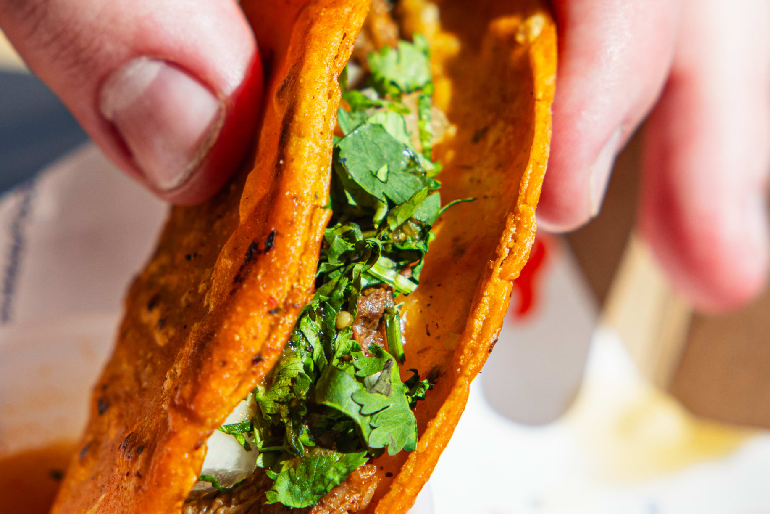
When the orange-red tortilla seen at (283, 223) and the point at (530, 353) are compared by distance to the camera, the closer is the orange-red tortilla seen at (283, 223).
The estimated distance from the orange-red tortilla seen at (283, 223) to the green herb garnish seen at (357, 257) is 18 millimeters.
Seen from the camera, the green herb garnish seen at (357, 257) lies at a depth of 209 millimeters.
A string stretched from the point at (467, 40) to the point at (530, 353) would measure 93 millimeters.
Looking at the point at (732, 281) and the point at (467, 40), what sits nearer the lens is the point at (467, 40).
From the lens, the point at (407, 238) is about 211 millimeters away.
